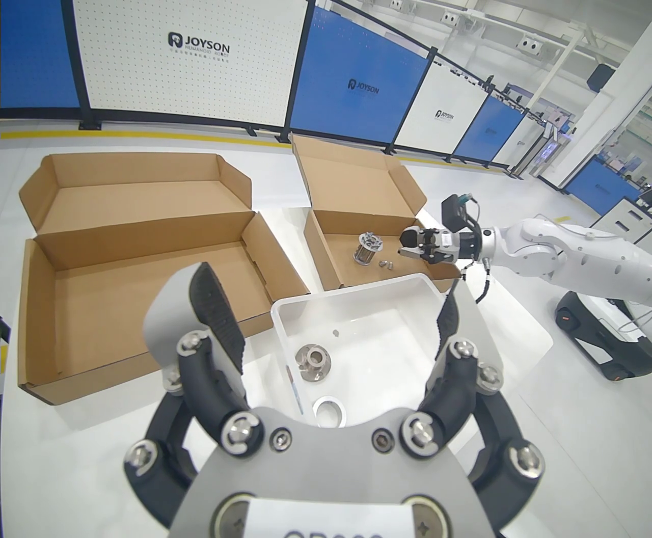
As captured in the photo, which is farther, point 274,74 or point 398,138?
point 398,138

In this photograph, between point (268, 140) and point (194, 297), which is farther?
point (268, 140)

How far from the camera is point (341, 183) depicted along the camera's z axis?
2.043ft

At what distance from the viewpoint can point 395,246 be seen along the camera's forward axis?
0.649 m

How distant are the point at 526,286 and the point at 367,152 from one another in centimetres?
182.3

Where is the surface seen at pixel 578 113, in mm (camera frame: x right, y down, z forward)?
(3791, -2324, 3212)

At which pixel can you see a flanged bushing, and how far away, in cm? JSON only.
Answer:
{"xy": [314, 360], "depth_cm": 38.2}

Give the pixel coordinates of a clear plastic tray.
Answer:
(351, 291)

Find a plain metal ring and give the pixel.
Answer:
[329, 410]

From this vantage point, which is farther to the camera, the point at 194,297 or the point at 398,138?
the point at 398,138

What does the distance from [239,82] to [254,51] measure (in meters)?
0.226

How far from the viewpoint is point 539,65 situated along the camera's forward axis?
10.594ft

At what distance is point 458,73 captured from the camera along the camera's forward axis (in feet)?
7.857

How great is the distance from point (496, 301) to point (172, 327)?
2.458 feet

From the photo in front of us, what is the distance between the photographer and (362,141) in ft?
8.049

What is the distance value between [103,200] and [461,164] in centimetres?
398.7

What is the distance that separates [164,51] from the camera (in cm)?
141.1

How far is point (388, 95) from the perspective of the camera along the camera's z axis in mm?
2222

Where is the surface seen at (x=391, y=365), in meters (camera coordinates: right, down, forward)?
(0.119, 0.167, 0.424)

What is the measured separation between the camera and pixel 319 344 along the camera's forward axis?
41.0cm
